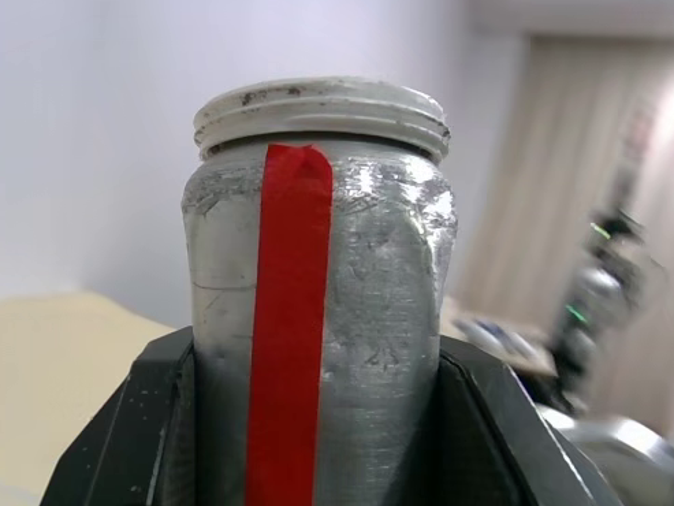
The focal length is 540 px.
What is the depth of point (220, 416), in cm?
7.7
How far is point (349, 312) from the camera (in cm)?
7.0
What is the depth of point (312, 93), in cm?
7.2
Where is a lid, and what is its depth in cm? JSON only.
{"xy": [354, 105], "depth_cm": 7.2}
